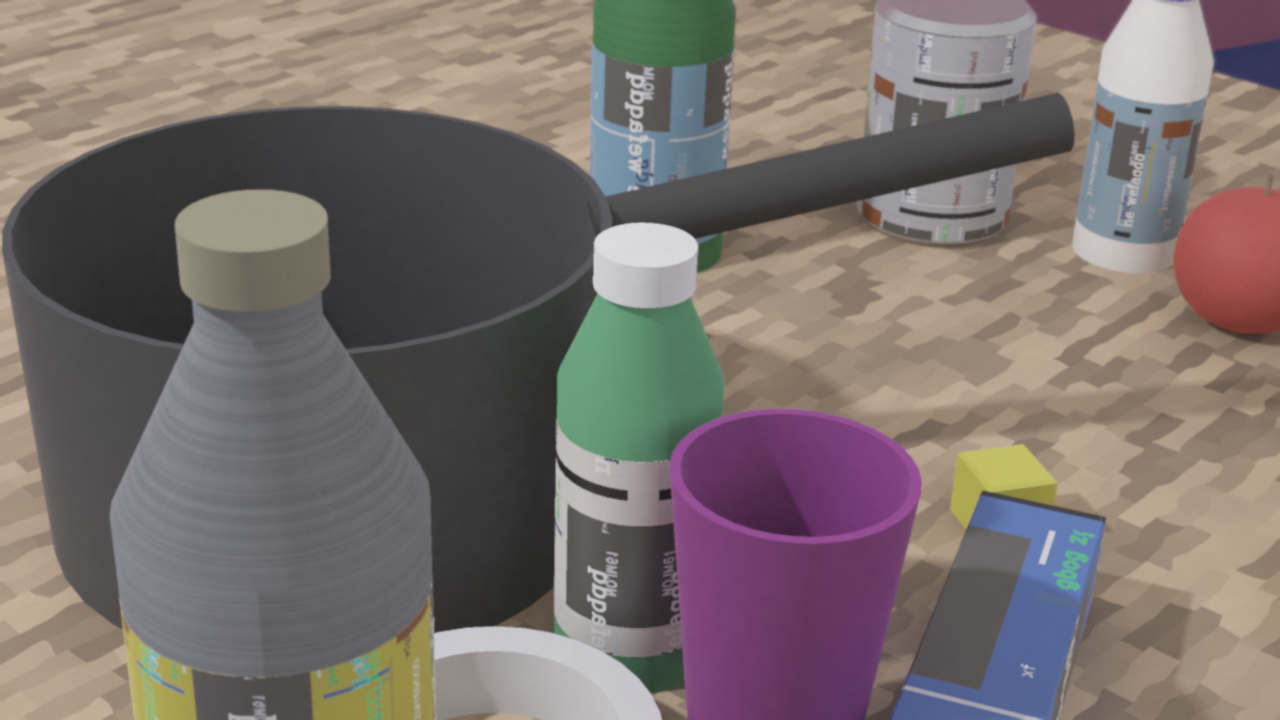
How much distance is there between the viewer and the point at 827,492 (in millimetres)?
552

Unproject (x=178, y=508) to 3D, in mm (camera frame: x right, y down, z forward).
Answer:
(-94, 30, 381)

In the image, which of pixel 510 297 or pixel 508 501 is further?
pixel 510 297

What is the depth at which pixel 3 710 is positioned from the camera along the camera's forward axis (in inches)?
22.74

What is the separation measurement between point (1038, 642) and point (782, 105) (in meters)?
0.54

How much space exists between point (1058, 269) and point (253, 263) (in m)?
0.58

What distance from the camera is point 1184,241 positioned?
815mm

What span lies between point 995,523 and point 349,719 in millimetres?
282

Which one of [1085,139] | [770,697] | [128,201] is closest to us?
[770,697]

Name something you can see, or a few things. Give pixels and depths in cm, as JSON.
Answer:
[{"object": "can", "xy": [938, 82], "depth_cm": 85.2}]

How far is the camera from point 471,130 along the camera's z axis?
70.6cm

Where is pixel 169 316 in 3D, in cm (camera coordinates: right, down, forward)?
(-18.0, -1.7, 72.1)

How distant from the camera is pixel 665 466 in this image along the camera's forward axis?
1.819 feet

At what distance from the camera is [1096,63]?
1132 millimetres

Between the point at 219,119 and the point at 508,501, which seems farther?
the point at 219,119

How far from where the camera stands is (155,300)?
0.71m

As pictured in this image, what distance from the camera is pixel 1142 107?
840mm

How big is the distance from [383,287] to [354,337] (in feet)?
0.09
